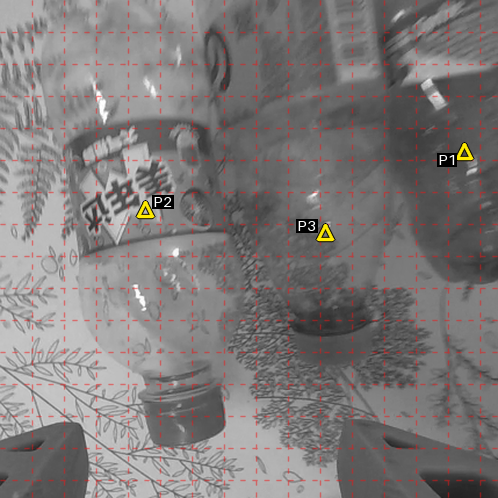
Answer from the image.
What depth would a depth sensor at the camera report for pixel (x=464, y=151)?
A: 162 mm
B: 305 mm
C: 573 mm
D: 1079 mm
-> A: 162 mm
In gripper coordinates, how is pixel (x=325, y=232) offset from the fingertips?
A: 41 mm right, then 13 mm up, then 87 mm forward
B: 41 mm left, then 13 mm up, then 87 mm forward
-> A: 41 mm right, then 13 mm up, then 87 mm forward
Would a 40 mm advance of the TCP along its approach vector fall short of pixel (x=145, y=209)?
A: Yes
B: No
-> A: Yes
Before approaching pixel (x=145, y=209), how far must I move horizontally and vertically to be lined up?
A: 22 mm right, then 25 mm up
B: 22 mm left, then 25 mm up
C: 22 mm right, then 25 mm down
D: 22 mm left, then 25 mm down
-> B: 22 mm left, then 25 mm up
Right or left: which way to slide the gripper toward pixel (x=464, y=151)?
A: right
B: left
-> A: right
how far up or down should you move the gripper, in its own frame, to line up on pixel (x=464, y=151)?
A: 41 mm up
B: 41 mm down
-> A: 41 mm up
